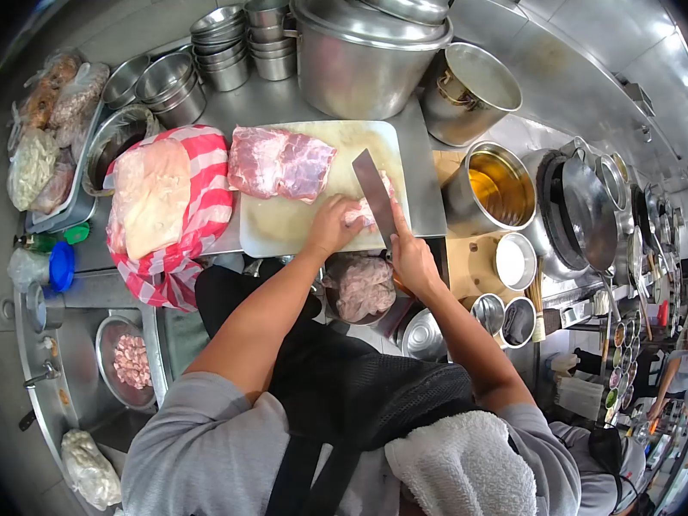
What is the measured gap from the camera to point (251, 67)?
25.02 inches

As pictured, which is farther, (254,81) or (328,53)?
(254,81)

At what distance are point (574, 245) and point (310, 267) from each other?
939mm

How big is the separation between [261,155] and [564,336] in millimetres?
2113

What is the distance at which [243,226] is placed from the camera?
0.579 metres

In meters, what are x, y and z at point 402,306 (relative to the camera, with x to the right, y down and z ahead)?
(0.265, 0.221, 1.175)

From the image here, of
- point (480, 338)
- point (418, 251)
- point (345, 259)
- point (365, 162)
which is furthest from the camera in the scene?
point (345, 259)

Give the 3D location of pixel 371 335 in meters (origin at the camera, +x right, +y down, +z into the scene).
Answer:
(0.149, 0.430, 1.431)

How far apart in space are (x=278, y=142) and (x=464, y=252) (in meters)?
0.594

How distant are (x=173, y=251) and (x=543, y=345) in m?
1.982

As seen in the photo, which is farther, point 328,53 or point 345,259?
point 345,259

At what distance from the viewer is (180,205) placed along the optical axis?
494 mm

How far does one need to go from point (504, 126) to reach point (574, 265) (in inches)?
25.42

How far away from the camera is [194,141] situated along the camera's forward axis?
462mm

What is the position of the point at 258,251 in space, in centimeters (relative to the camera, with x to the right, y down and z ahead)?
(-18.9, -1.5, 56.5)

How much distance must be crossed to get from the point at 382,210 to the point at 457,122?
0.407m

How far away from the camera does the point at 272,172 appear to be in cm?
55.3

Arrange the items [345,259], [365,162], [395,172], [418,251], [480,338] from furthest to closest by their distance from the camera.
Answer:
[345,259], [395,172], [365,162], [418,251], [480,338]

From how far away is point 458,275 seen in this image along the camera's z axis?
710mm

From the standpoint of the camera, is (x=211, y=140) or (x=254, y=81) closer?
(x=211, y=140)

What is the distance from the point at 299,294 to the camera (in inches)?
17.49

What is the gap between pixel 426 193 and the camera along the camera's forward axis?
0.672 m

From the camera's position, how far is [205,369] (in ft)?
0.833
